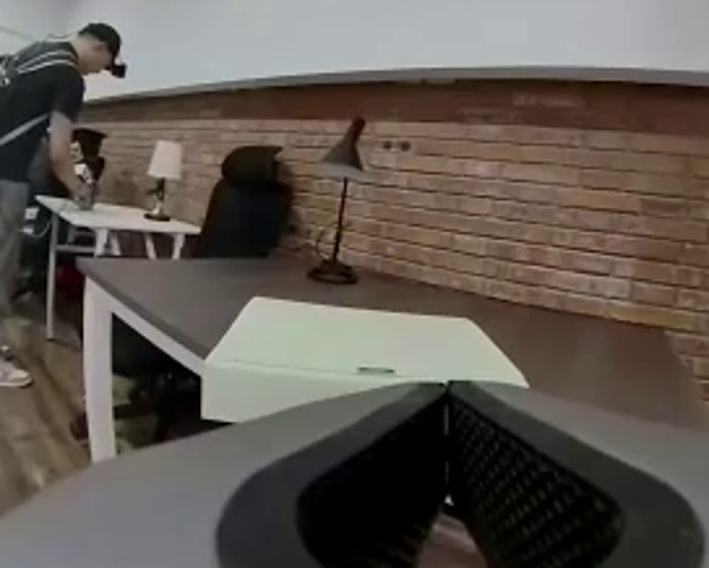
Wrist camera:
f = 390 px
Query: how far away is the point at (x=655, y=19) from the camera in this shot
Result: 648 millimeters
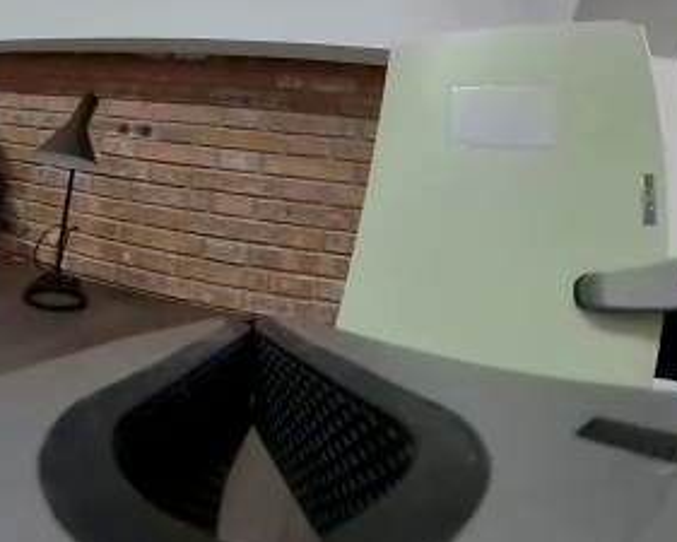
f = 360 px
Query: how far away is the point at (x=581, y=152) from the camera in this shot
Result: 271 millimeters
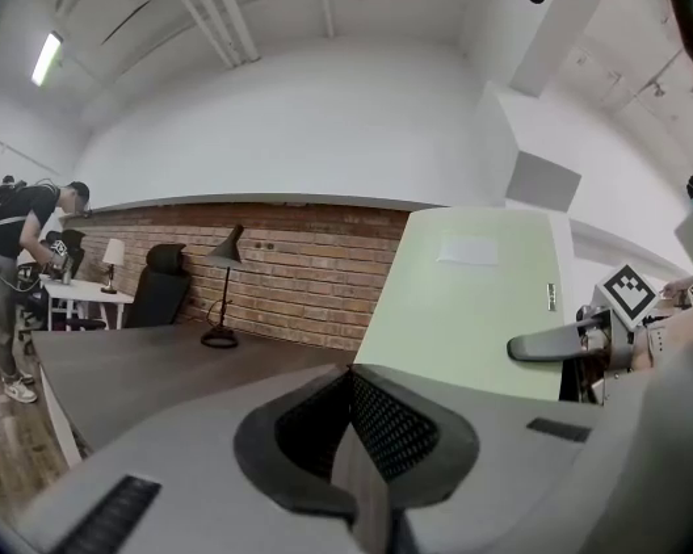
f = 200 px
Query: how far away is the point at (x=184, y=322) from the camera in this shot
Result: 834 millimeters
